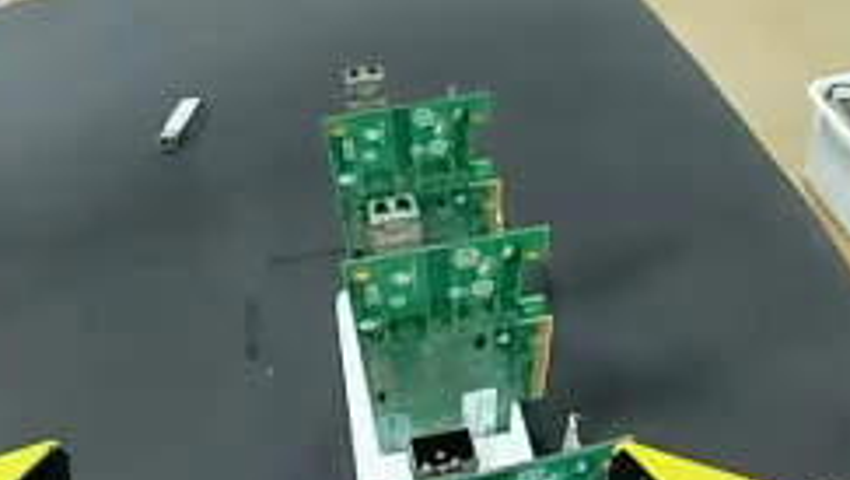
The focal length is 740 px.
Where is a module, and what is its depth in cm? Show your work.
Pixel: (456, 317)
Opposite edges: (364, 357), (550, 324)
Size in the image = √((550 - 364)² + (357 - 324)²) = 189 px
Actual size ≈ 6.5 cm
Distance from the camera = focal length × actual size / size in the image = 740 × 6.5 / 189 = 25.4 cm
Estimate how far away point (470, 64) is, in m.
0.561
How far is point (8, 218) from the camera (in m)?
0.503
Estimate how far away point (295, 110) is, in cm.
54.8
